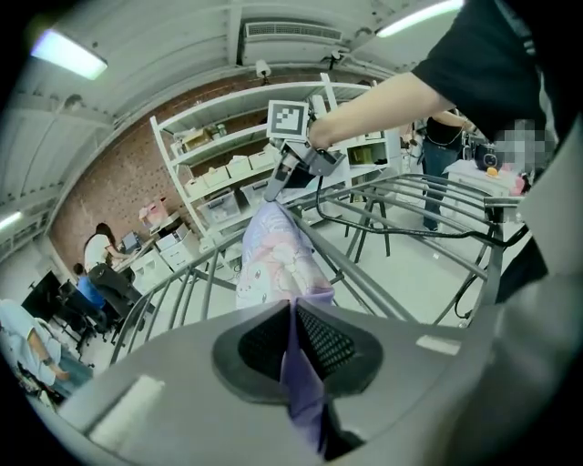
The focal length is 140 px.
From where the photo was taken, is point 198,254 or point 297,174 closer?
point 297,174

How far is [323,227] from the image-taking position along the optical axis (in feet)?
6.431

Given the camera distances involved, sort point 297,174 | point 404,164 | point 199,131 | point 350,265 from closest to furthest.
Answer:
1. point 350,265
2. point 297,174
3. point 199,131
4. point 404,164

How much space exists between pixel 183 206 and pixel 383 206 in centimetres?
246.2

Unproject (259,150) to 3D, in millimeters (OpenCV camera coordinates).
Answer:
(-453, -1192, 1784)

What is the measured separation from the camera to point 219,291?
1418 millimetres

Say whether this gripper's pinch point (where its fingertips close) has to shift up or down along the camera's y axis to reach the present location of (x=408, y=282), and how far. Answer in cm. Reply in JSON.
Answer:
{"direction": "down", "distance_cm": 36.2}

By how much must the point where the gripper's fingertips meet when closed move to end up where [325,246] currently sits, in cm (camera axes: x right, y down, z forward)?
(5.2, -3.1, 12.3)

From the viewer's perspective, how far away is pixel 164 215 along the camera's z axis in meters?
1.335

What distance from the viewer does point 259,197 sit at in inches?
58.21

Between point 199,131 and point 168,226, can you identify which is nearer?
point 199,131

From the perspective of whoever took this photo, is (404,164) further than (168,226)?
Yes

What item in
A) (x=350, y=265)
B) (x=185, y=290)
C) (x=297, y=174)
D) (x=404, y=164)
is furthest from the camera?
(x=404, y=164)

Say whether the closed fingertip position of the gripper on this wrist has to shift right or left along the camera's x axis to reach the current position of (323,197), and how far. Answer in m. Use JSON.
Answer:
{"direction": "right", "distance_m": 0.098}

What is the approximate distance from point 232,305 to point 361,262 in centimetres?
134.0

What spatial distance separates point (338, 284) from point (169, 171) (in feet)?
6.357

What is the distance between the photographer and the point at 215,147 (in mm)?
1219

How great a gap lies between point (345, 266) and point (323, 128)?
0.246m

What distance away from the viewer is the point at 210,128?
1.079 metres

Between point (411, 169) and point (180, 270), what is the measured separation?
375.1 centimetres

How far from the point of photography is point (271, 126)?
0.631 ft

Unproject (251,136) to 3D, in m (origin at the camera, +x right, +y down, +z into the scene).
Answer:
(-0.447, -1.123, 1.364)

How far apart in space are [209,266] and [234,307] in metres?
1.056

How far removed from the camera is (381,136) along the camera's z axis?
1.746 metres

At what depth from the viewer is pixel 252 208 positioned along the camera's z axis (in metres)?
1.518

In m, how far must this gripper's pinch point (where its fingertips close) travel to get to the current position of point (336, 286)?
1.148

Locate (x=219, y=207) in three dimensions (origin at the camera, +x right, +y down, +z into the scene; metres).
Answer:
(-0.789, -0.289, 1.406)
